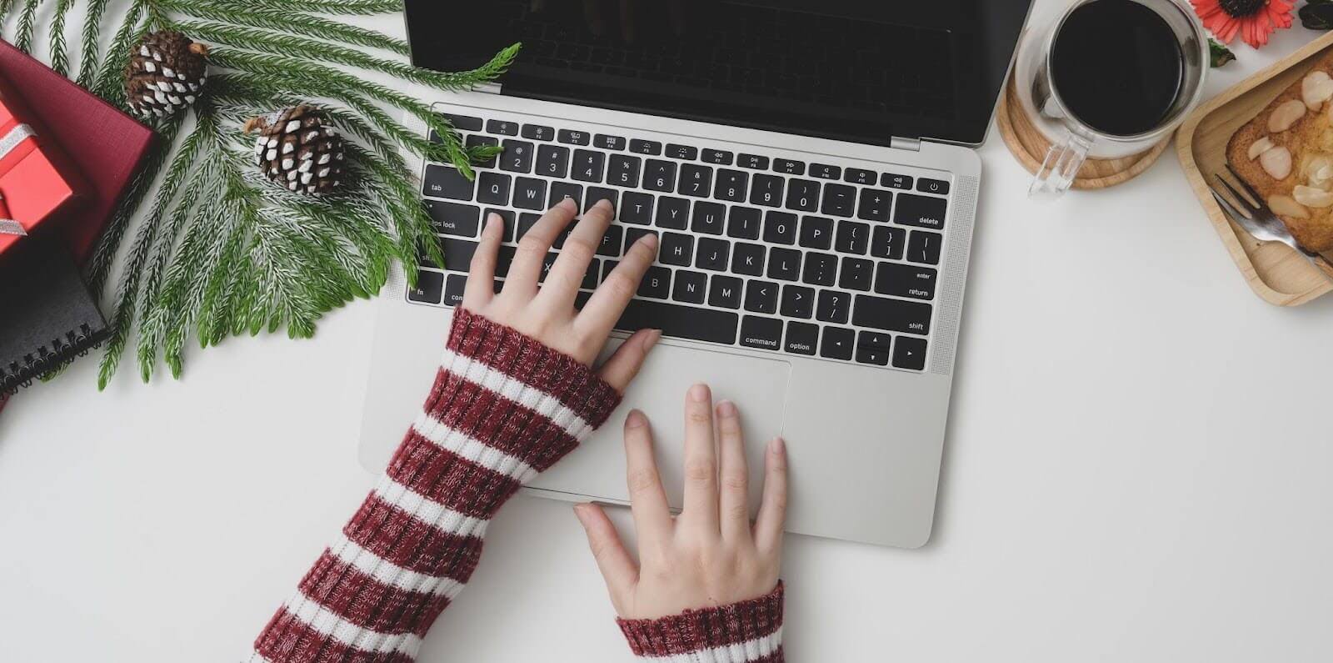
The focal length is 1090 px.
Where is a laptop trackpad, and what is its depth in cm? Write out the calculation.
Pixel: (670, 420)
Edges: (536, 487), (790, 364)
Span in pixels = √((790 − 536)² + (487 − 364)²) = 282 px
Actual span ≈ 14.7 cm
Distance = focal length × actual span / span in pixels = 1090 × 14.7 / 282 = 56.8 cm
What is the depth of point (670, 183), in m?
0.572
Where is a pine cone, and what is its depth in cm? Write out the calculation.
Pixel: (299, 149)
Edges: (253, 118), (341, 182)
Span in pixels = √((341 − 253)² + (182 − 118)²) = 109 px
Actual span ≈ 5.5 cm
Distance = focal length × actual span / span in pixels = 1090 × 5.5 / 109 = 55.0 cm
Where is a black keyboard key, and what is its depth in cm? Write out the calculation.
Pixel: (680, 320)
Edges: (621, 315), (736, 327)
Span in pixels = √((736 − 621)² + (327 − 315)²) = 116 px
Actual span ≈ 6.0 cm
Distance = focal length × actual span / span in pixels = 1090 × 6.0 / 116 = 56.4 cm
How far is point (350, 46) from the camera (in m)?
0.592
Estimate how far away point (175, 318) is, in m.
0.572
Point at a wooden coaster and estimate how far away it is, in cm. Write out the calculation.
Pixel: (1039, 147)
Edges: (996, 120), (1137, 175)
Span in pixels = √((1137 − 996)² + (175 − 120)²) = 151 px
Actual span ≈ 8.1 cm
Distance = focal length × actual span / span in pixels = 1090 × 8.1 / 151 = 58.5 cm
